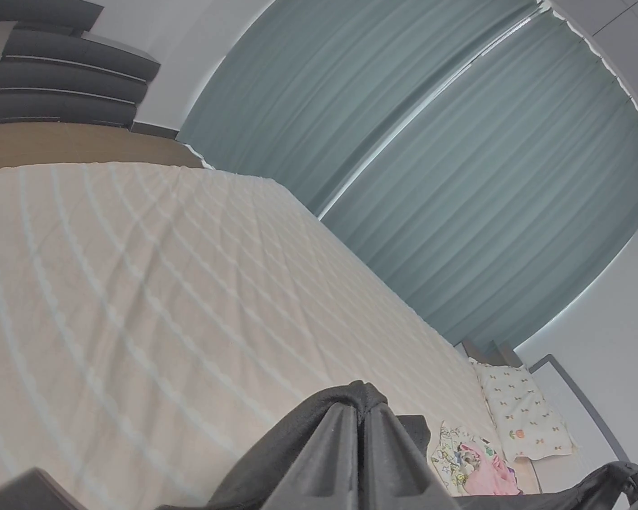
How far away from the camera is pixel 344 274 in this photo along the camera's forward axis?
94.9 centimetres

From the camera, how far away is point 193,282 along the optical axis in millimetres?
438

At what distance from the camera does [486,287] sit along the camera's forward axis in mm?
1360

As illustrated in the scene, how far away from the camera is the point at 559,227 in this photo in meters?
1.092

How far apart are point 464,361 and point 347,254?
0.945m

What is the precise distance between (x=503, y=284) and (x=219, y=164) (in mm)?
2374

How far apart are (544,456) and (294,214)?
1634mm

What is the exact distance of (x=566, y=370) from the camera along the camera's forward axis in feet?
2.616

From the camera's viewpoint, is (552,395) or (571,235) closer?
(552,395)

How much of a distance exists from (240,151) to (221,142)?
223 millimetres

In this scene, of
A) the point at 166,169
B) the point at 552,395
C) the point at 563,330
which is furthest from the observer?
the point at 563,330

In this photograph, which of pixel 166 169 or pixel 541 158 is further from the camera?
pixel 541 158

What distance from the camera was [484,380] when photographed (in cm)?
99.6

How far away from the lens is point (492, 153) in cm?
119.1

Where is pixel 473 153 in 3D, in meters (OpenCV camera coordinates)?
(0.944, -0.681, 1.236)

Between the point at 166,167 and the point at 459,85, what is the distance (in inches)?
65.20

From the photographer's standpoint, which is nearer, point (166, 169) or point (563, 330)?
point (166, 169)

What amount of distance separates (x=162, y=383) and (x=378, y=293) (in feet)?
3.053

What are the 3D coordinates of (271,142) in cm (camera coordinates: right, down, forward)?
(-36.1, -82.6, 167.4)

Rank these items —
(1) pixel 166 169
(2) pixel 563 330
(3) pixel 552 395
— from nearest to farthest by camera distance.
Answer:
1. (1) pixel 166 169
2. (3) pixel 552 395
3. (2) pixel 563 330

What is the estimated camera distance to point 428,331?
3.701 ft

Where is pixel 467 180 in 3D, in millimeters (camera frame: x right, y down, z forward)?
(921, -505, 1283)

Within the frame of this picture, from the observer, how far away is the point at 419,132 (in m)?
1.331
